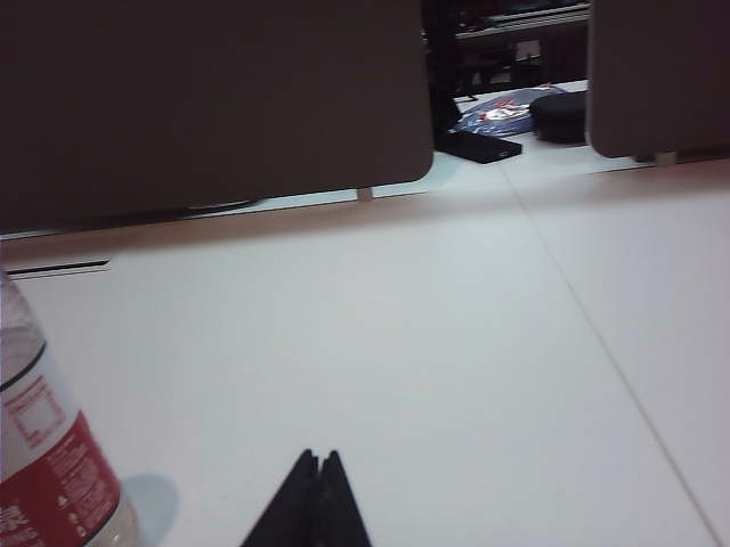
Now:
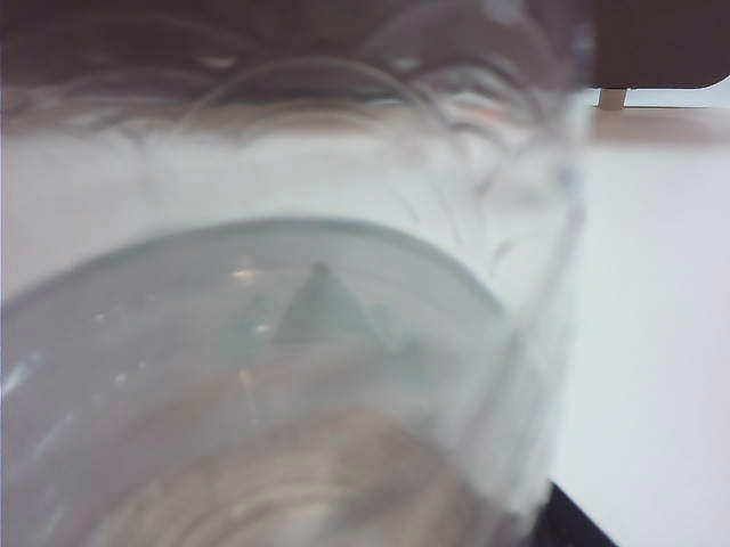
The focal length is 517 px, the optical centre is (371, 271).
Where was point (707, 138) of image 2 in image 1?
[414, 211]
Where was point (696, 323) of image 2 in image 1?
[333, 332]
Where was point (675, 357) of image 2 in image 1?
[311, 352]
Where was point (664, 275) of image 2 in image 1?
[332, 308]
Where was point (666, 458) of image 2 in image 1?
[278, 401]
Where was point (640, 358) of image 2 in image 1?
[292, 356]
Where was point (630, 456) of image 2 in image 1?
[260, 403]
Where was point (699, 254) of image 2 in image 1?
[359, 292]
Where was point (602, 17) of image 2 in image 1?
[336, 143]
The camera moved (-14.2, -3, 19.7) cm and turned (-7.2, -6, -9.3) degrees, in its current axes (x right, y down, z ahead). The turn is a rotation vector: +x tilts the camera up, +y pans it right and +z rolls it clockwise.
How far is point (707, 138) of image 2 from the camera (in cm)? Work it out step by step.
In image 1: (414, 211)
Lens distortion: small
Corrected for the turn = (414, 211) rotated by (7.2, 6, 9.3) degrees = (486, 155)
Disparity in x = 486 - 707 = -221 px
Pixels from centre = 486 - 371 = 115 px
Depth = (focal length × move right - pixels from centre × move ahead) / disparity = (517 × (-14.2) - 115 × 19.7) / (-221) = (-7341.4 - 2265.5) / (-221) = -9606.9 / (-221) = 43.5 cm
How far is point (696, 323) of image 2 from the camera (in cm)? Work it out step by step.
In image 1: (333, 332)
Lens distortion: small
Corrected for the turn = (333, 332) rotated by (7.2, 6, 9.3) degrees = (383, 264)
Disparity in x = 383 - 696 = -313 px
Pixels from centre = 383 - 371 = 12 px
Depth = (focal length × move right - pixels from centre × move ahead) / disparity = (517 × (-14.2) - 12 × 19.7) / (-313) = (-7341.4 - 236.4) / (-313) = -7577.8 / (-313) = 24.2 cm
